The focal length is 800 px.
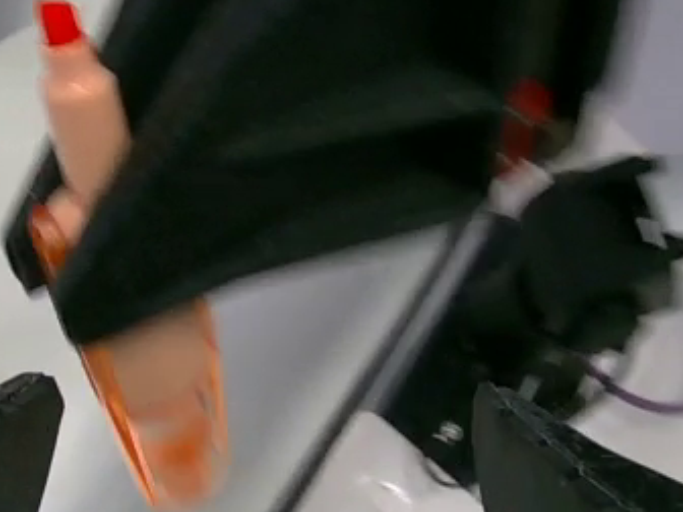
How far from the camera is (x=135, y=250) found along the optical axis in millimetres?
118

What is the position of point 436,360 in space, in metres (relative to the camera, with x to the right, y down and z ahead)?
(0.055, 0.062, 0.471)

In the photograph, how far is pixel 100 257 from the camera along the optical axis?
0.12 metres

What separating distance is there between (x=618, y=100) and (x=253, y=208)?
0.63 metres

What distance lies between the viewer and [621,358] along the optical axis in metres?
0.57

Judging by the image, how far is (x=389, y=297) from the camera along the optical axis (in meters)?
0.49

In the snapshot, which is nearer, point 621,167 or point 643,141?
point 621,167

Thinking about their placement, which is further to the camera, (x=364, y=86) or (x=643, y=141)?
(x=643, y=141)

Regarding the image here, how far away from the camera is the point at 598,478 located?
0.10 meters

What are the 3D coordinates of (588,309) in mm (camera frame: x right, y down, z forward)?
(119, 27, 393)

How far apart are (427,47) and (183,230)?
5.2cm

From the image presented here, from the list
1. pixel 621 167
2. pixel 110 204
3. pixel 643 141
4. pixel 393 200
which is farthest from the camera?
pixel 643 141

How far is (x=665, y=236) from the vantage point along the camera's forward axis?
0.38 m

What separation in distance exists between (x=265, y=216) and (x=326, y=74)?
2.5cm

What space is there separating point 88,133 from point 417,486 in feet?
1.16

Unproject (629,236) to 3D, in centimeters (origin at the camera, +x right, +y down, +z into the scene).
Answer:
(13.6, -0.9, 38.8)

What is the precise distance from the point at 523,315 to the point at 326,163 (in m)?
0.33

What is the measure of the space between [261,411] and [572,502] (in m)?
0.33

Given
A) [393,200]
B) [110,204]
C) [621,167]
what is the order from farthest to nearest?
[621,167] > [393,200] > [110,204]

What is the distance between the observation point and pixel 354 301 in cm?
48.0

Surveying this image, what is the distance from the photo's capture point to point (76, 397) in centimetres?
36.8

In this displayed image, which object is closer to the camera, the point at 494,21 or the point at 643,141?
the point at 494,21

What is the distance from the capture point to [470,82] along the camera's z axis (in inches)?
5.41
